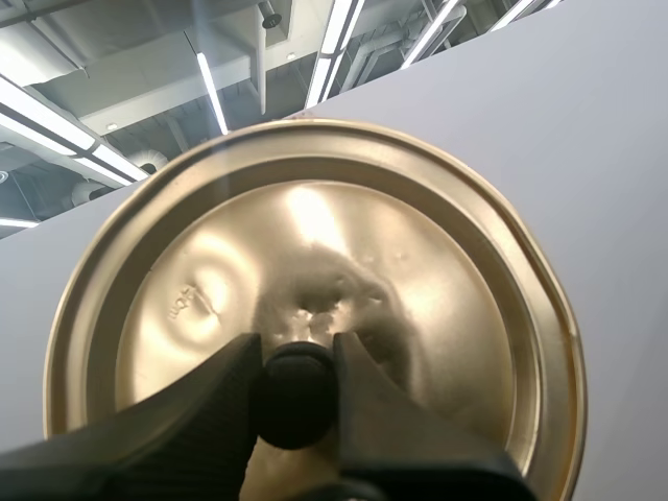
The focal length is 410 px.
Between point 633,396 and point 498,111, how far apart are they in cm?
32.1

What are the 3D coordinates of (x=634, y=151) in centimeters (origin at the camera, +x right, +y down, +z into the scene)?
(32.9, -10.8, 45.1)

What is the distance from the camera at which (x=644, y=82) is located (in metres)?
0.453

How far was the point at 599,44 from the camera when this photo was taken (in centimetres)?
44.9

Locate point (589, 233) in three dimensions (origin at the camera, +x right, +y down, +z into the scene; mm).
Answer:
(272, -16, 441)

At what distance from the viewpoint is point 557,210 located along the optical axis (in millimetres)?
438

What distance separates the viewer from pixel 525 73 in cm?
43.8

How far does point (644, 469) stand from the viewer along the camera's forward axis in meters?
0.385

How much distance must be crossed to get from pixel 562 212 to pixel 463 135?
138 millimetres

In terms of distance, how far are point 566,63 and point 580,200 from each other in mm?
153

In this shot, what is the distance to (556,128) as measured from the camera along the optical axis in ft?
1.439

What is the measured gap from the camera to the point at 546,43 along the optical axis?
445 millimetres

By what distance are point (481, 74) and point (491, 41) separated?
0.043 metres

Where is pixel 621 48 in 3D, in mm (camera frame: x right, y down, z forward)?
(315, -224, 452)

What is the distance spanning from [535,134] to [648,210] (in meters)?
0.155

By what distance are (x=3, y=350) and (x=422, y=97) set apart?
0.452 m

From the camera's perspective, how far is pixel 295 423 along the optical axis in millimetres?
116

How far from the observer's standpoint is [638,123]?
452 mm
